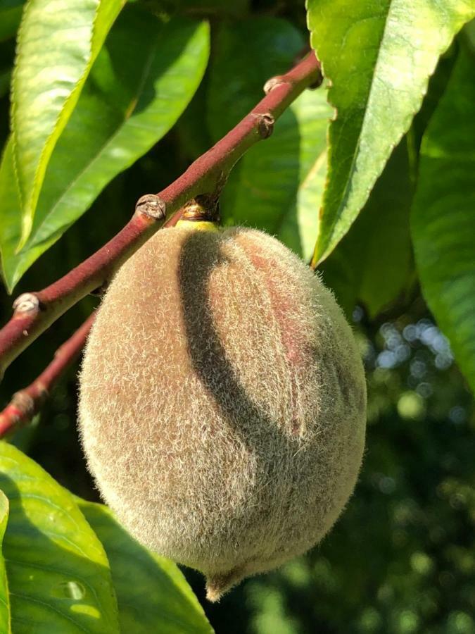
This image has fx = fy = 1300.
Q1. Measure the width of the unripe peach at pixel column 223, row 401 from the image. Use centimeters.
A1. I'd estimate 3.9 cm.

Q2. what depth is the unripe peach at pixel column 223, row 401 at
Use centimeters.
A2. It's roughly 17.3 cm from the lens.

